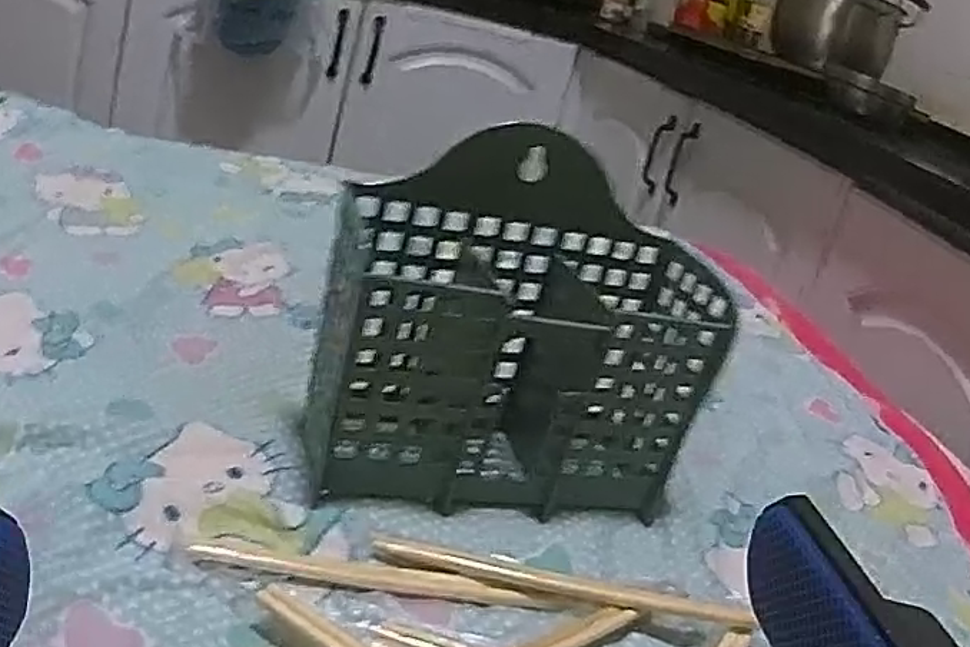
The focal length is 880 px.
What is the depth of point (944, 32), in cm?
132.6
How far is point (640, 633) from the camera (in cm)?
32.7
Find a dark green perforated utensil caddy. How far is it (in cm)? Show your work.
Location: (515, 347)
Edges: (506, 505), (545, 128)
Apparent span = sqrt((545 - 506)^2 + (505 - 128)^2) = 379 px
Physical span: about 17.6 cm
Distance = focal length * physical span / apparent span = 880 * 17.6 / 379 = 40.9 cm
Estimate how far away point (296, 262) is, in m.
0.61
